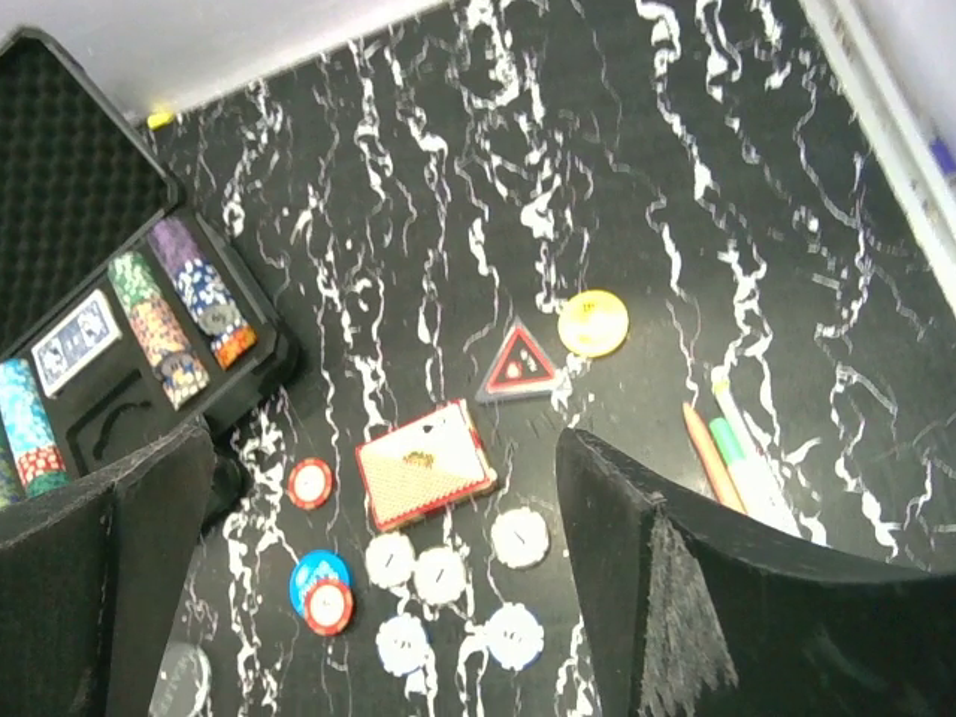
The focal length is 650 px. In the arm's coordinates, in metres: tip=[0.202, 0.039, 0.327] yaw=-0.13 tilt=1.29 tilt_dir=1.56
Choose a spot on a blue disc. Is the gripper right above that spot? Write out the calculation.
Blue disc: pixel (321, 566)
Where the gripper would land: (588, 563)
Error right in the picture ≈ -0.196 m
Error up in the picture ≈ 0.007 m
Picture right, in the arm's axes = (cos(yaw), sin(yaw)) = (cos(-0.13), sin(-0.13)) = (0.992, -0.130)
Picture up, in the arm's axes = (-sin(yaw), cos(yaw)) = (0.130, 0.992)
Move = error right * picture right + error up * picture up = -0.196 * (0.992, -0.130) + 0.007 * (0.130, 0.992) = (-0.194, 0.032) m
Target = tip + move = (0.202, 0.039) + (-0.194, 0.032) = (0.008, 0.071) m
Length of the move = sqrt((-0.194)^2 + 0.032^2) = 0.197 m
Lined up (within 0.02 m)? 0.197 >= 0.02, so no
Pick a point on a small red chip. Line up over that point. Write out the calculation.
Small red chip: pixel (312, 477)
Where the gripper would land: (588, 563)
Error right in the picture ≈ -0.208 m
Error up in the picture ≈ 0.077 m
Picture right, in the arm's axes = (cos(yaw), sin(yaw)) = (cos(-0.13), sin(-0.13)) = (0.992, -0.130)
Picture up, in the arm's axes = (-sin(yaw), cos(yaw)) = (0.130, 0.992)
Move = error right * picture right + error up * picture up = -0.208 * (0.992, -0.130) + 0.077 * (0.130, 0.992) = (-0.196, 0.103) m
Target = tip + move = (0.202, 0.039) + (-0.196, 0.103) = (0.006, 0.142) m
Length of the move = sqrt((-0.196)^2 + 0.103^2) = 0.221 m
Lined up already (within 0.02 m)? 0.221 >= 0.02, so no
